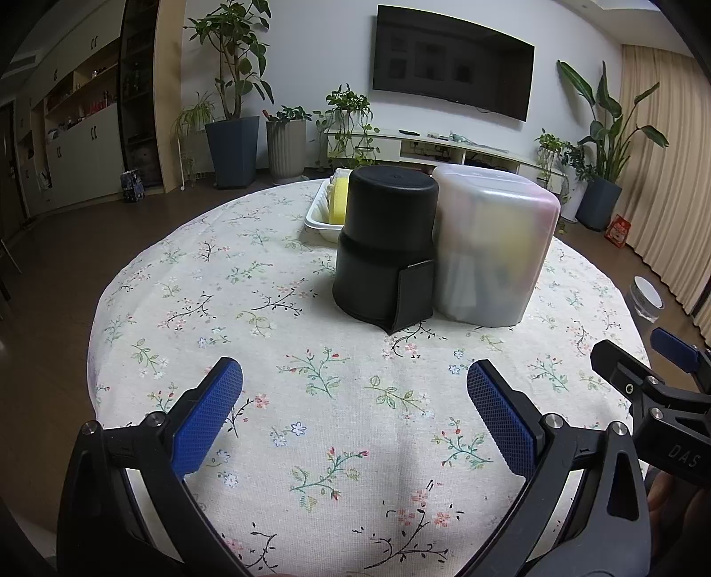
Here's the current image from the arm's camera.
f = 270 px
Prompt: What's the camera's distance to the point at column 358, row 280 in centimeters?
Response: 21.4 cm, roughly.

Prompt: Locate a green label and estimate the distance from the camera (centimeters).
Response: I can't see the green label here.

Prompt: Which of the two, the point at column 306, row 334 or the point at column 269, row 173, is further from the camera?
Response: The point at column 269, row 173, it's more distant.

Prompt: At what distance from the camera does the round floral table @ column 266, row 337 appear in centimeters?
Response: About 20.7 cm.

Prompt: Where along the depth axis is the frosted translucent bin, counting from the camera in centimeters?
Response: It's about 18.7 cm away.

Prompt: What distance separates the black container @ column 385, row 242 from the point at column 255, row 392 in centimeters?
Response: 13.9 cm or so.

